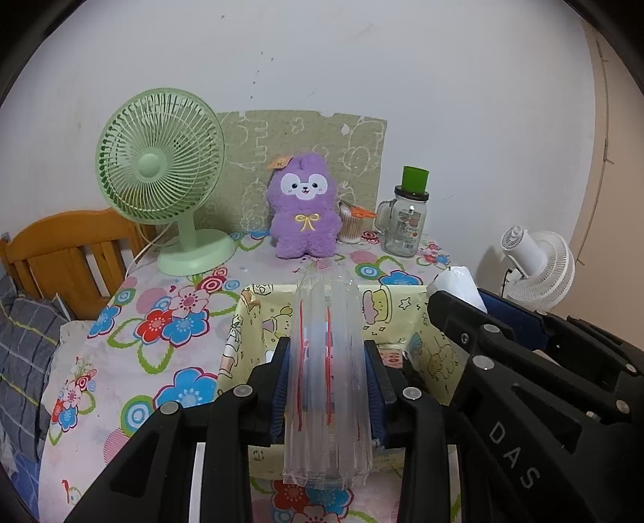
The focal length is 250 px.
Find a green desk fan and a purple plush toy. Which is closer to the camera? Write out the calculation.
Green desk fan: pixel (159, 151), depth ~ 24.3 cm
Purple plush toy: pixel (300, 193), depth ~ 44.2 cm
Depths: 24.3 < 44.2
Answer: green desk fan
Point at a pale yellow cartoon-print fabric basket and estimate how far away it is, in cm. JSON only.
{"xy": [394, 311], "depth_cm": 25.0}
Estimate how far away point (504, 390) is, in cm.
4.4
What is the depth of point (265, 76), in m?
0.373
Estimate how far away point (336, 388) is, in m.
0.093
